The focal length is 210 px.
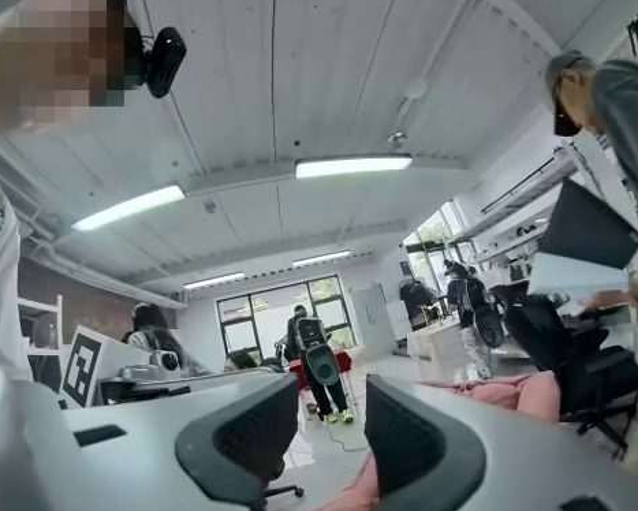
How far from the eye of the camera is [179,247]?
9.892ft

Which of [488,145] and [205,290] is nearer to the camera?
[488,145]

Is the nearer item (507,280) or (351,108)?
(351,108)

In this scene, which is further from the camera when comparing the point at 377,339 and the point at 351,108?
the point at 377,339

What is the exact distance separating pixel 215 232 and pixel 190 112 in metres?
1.890

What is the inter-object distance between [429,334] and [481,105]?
2.654 metres

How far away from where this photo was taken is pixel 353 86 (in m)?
1.426

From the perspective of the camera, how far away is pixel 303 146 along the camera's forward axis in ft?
6.417

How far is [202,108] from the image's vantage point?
4.297ft

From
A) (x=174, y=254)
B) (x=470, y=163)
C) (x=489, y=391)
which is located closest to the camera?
(x=489, y=391)

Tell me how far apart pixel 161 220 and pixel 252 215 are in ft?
3.878

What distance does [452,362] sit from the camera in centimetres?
196.3

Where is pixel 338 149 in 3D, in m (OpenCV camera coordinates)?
(0.190, -1.127, 2.083)

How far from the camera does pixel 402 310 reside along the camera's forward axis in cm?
497.7

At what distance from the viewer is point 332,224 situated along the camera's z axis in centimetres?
366.6

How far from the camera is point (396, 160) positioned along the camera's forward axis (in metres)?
1.864

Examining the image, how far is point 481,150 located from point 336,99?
214.5cm

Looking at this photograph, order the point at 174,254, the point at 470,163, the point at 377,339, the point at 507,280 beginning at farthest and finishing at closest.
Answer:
the point at 377,339 → the point at 174,254 → the point at 470,163 → the point at 507,280

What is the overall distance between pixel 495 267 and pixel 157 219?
4443 mm

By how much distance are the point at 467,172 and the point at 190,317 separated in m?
6.352

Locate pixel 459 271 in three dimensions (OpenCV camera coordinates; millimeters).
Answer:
(1716, 168, 2200)

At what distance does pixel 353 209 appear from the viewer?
10.958 ft

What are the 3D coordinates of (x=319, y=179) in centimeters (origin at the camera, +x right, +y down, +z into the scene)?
(-0.6, -92.6, 246.8)
